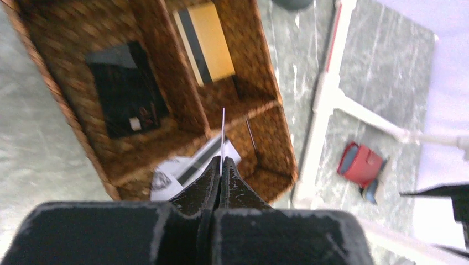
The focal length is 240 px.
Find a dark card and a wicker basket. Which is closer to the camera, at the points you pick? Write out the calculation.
Dark card: at (134, 107), depth ≈ 25.2 cm
Wicker basket: at (67, 28), depth ≈ 21.3 cm
Depths: 21.3 < 25.2
Closer to the camera: wicker basket
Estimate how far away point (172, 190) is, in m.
0.284
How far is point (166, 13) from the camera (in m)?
0.186
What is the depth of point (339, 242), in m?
0.031
